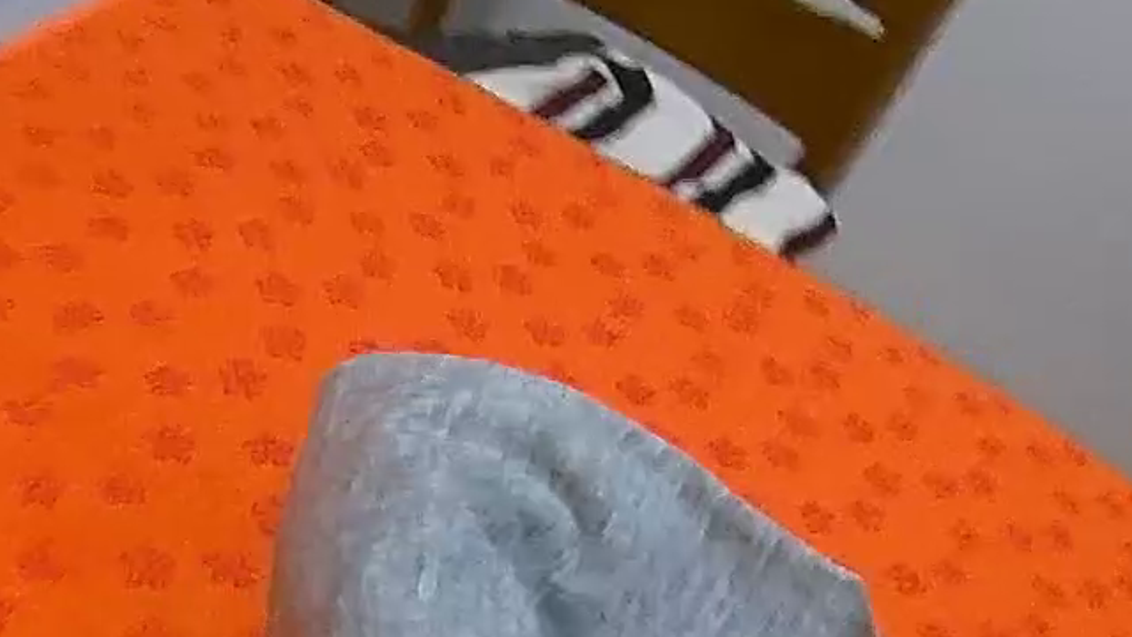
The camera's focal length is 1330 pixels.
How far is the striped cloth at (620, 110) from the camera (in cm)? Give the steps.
Real span ~ 24.7 cm
Edges: (490, 37), (833, 231)
Apparent span = sqrt((833 - 490)**2 + (231 - 37)**2) = 394 px
Depth = focal length * real span / apparent span = 1330 * 24.7 / 394 = 83.4 cm
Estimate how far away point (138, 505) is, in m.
0.28
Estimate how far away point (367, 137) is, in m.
0.40
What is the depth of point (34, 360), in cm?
29.4
